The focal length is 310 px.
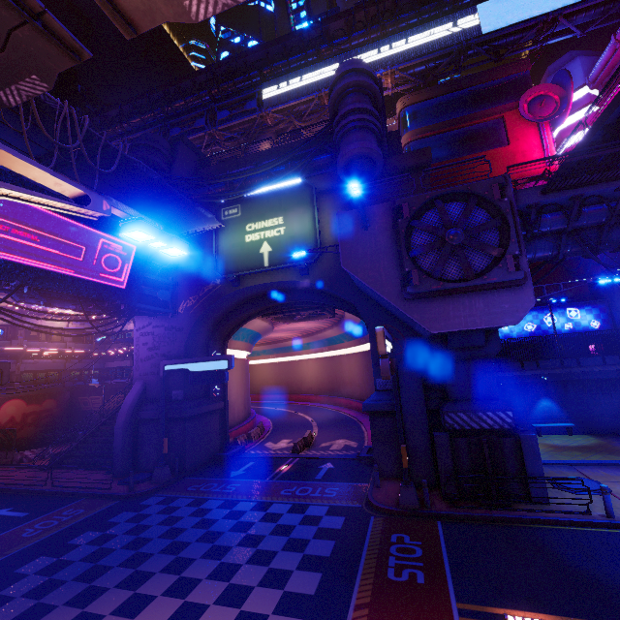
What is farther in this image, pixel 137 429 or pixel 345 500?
pixel 137 429

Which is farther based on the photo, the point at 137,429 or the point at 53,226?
the point at 137,429

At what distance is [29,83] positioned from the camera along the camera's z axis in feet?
21.8

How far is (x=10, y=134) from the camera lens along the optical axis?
11.7 metres

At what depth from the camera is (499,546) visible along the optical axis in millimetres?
10344

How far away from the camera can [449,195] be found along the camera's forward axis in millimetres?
12711

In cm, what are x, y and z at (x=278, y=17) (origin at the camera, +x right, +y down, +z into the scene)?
(-806, -7479, 7938)

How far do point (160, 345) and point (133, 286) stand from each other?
225 inches

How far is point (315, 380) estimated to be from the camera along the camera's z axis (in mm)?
54312

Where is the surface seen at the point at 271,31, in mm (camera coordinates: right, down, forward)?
(-9466, -68899, 76688)

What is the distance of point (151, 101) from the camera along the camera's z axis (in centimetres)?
4597

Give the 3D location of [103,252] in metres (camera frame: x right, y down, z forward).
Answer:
(-11.24, -3.13, 16.84)

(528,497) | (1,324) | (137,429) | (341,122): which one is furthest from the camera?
(1,324)

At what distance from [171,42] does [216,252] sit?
262 feet

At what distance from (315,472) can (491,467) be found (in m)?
9.91

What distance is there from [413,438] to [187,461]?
1472 cm

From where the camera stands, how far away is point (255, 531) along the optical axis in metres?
12.6

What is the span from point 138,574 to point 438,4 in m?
54.2

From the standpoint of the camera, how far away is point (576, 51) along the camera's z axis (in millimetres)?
38156

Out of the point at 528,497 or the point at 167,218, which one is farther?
the point at 167,218

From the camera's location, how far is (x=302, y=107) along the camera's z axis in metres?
40.8

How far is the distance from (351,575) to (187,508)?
9431 mm

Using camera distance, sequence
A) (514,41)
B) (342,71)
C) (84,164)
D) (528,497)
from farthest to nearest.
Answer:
(514,41)
(342,71)
(84,164)
(528,497)
